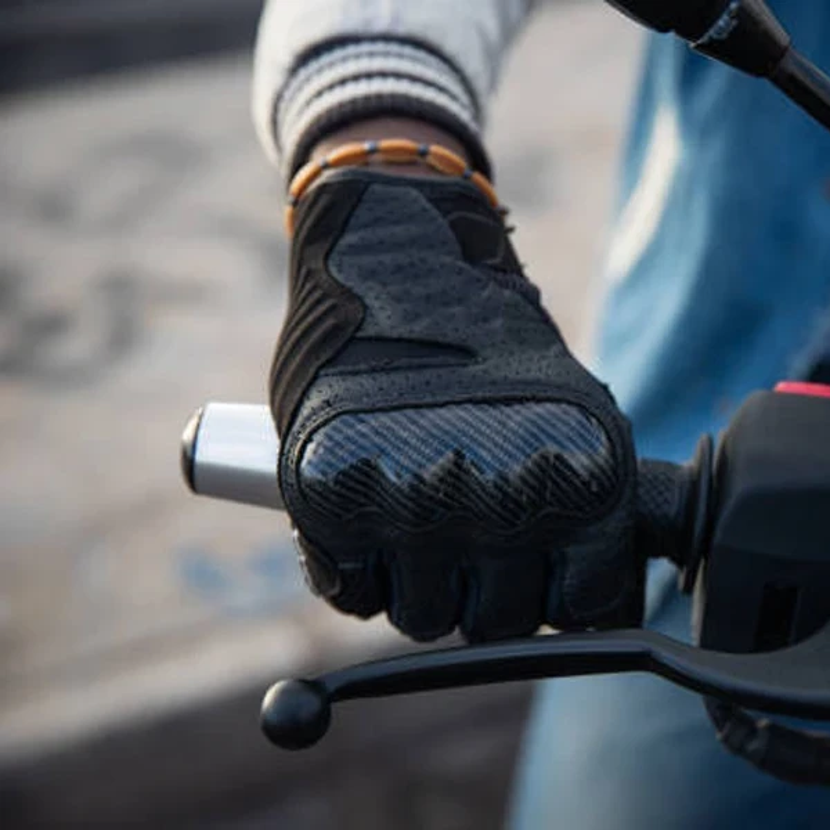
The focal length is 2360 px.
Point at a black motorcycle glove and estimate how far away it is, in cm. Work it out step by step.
Location: (444, 423)
Opposite edges: (332, 174), (536, 627)
Size in the image = √((536 - 332)² + (627 - 174)²) = 497 px
True size ≈ 13.5 cm
Distance = focal length · true size / size in the image = 2360 · 13.5 / 497 = 64.1 cm
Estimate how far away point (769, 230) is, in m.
0.876
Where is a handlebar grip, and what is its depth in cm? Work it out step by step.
Location: (256, 448)
Opposite edges: (181, 448), (704, 511)
Size in the image = √((704 - 181)² + (511 - 448)²) = 527 px
True size ≈ 14.8 cm
Distance = focal length · true size / size in the image = 2360 · 14.8 / 527 = 66.3 cm
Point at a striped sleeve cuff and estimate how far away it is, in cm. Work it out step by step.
Location: (368, 94)
Opposite edges: (257, 114), (471, 89)
Size in the image = √((471 - 257)² + (114 - 89)²) = 215 px
True size ≈ 7.1 cm
Distance = focal length · true size / size in the image = 2360 · 7.1 / 215 = 77.9 cm
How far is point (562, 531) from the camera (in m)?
0.634
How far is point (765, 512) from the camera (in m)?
0.632
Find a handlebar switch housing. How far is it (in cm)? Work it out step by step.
Location: (785, 522)
Opposite edges: (749, 652), (821, 397)
Size in the image = √((821 - 749)² + (652 - 397)²) = 265 px
True size ≈ 7.2 cm
Distance = focal length · true size / size in the image = 2360 · 7.2 / 265 = 64.1 cm
